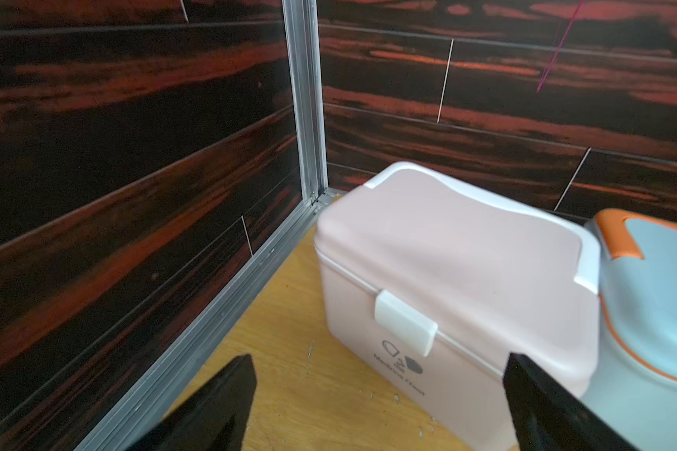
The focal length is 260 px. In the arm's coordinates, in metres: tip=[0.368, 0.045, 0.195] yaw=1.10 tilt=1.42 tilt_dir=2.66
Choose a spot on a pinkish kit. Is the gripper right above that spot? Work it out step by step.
Pinkish kit: at (458, 266)
Where the gripper would land: (368, 411)
Gap right in the picture ≈ 0.062 m
Gap up in the picture ≈ 0.084 m
Picture right, in the arm's axes = (cos(yaw), sin(yaw)) = (cos(1.10), sin(1.10)) = (0.454, 0.891)
Picture up, in the arm's axes = (-sin(yaw), cos(yaw)) = (-0.891, 0.454)
Move = gap right × picture right + gap up × picture up = 0.062 × (0.454, 0.891) + 0.084 × (-0.891, 0.454) = (-0.047, 0.093) m
Goal = tip + move = (0.368, 0.045) + (-0.047, 0.093) = (0.321, 0.138) m
Length of the move = √((-0.047)² + 0.093²) = 0.104 m
Lined up (within 0.02 m)? 0.104 ≥ 0.02, so no
